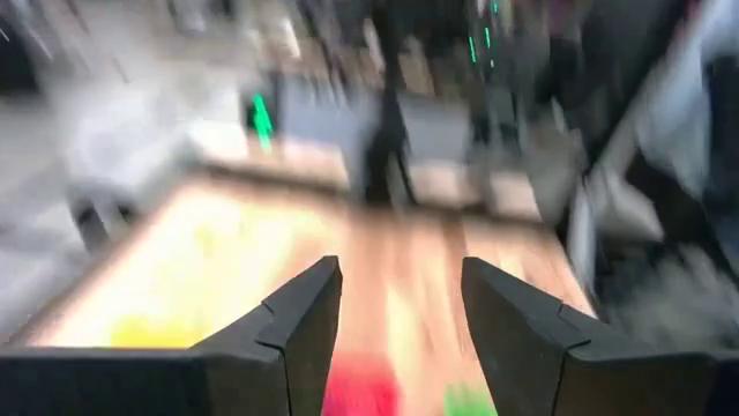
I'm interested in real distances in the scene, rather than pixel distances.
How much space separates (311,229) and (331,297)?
577 mm

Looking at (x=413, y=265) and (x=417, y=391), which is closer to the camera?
(x=417, y=391)

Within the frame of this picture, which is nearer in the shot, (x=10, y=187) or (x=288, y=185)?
(x=288, y=185)

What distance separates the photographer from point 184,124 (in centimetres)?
287.8

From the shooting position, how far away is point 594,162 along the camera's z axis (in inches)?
24.62

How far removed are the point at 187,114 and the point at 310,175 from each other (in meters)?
2.704

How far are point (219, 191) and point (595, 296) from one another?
0.690 metres

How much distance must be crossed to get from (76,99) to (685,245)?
3894 mm

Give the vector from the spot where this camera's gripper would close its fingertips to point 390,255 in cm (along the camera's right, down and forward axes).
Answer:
(2.2, 5.6, 52.0)

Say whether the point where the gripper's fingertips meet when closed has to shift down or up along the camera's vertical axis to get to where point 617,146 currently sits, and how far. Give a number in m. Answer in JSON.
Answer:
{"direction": "up", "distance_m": 0.125}

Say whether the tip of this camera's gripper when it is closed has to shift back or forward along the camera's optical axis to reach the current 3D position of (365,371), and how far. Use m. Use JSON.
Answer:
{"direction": "forward", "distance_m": 0.318}

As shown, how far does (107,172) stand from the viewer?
221.8cm

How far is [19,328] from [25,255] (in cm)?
163.7

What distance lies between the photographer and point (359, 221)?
0.699 m

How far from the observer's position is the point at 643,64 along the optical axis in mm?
541

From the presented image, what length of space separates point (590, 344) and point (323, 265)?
61 millimetres

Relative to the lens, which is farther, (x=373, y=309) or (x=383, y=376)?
(x=373, y=309)

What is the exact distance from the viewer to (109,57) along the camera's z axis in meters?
3.853

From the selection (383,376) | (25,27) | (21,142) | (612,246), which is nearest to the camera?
(383,376)

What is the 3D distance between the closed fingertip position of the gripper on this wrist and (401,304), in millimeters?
450

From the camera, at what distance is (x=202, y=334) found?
17.94 inches

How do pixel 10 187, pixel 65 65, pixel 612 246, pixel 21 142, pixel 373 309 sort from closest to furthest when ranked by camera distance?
pixel 373 309 < pixel 612 246 < pixel 10 187 < pixel 21 142 < pixel 65 65

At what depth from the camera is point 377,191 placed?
74.1cm

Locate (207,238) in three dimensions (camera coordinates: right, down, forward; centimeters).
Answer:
(-26.5, 4.4, 60.0)

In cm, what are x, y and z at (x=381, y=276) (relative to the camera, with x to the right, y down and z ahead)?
(1.5, 10.3, 58.6)

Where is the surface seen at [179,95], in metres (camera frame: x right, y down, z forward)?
(-1.717, -1.032, 3.312)

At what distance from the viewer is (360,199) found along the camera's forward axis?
2.414 feet
